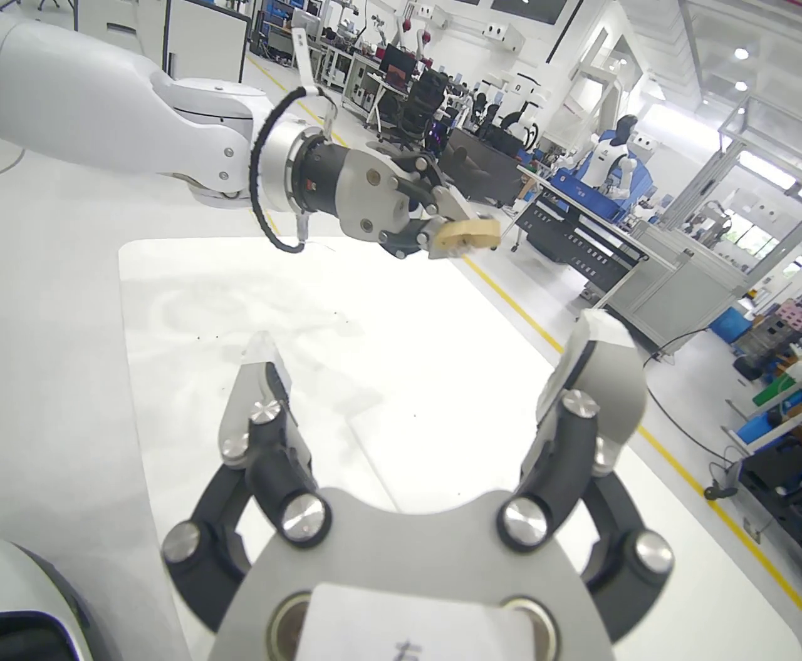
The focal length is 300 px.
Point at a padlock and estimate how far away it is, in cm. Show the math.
Location: (470, 233)
Edges: (436, 235), (499, 231)
Apparent size = sqrt((499 - 436)**2 + (235 - 231)**2) = 63 px
True size ~ 4.7 cm
Depth = focal length * true size / apparent size = 300 * 4.7 / 63 = 22.4 cm
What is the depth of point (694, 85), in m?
4.410
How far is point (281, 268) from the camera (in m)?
0.502
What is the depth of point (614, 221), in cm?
248.7
